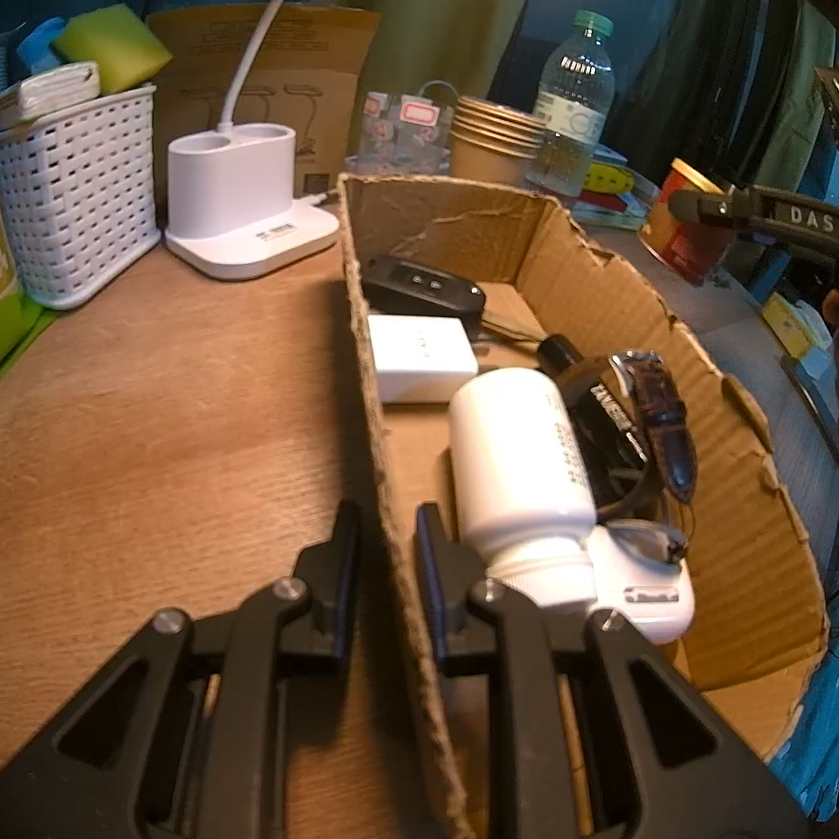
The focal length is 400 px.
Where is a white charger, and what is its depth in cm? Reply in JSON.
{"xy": [423, 356], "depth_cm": 15.1}
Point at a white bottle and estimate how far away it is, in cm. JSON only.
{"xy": [527, 511], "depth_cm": 9.5}
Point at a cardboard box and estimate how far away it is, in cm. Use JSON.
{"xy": [520, 275], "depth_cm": 22.6}
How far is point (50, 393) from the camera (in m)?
0.136
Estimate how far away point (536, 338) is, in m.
0.200
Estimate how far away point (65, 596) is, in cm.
9.0
